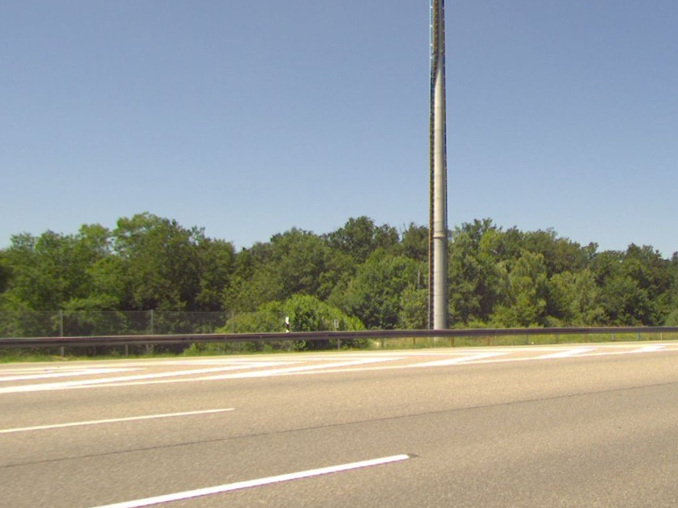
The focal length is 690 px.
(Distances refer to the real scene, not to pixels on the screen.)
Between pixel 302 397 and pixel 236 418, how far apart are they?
2073 millimetres

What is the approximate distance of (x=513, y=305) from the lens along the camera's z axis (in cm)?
7364

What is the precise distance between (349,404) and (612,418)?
3.66 meters

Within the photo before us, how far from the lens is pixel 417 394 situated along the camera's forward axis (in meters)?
11.0

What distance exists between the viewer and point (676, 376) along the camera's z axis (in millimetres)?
13470

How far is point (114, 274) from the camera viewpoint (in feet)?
255

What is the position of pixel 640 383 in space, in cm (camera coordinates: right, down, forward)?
(569, 234, 1232)

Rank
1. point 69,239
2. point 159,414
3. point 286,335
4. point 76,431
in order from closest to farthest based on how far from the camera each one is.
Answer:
point 76,431 < point 159,414 < point 286,335 < point 69,239

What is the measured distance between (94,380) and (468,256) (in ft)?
198

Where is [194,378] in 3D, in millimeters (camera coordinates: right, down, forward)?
(-2703, 2307, 13395)

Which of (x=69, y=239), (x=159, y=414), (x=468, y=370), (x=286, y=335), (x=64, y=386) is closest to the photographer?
(x=159, y=414)

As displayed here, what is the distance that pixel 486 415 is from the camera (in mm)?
8888

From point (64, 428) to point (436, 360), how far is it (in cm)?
1125

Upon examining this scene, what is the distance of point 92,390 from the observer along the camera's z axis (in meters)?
11.6

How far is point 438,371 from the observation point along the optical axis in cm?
1471

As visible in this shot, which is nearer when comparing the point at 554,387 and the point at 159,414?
the point at 159,414

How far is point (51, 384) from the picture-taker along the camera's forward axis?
1263 centimetres

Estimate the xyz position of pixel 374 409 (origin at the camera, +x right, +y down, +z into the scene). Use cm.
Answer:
(50, 205, 928)

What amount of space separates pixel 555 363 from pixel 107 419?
11327 mm

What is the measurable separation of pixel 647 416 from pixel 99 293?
74.3m

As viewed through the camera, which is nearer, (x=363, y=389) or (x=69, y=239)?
(x=363, y=389)

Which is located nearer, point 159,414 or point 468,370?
point 159,414

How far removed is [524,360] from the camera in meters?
17.9
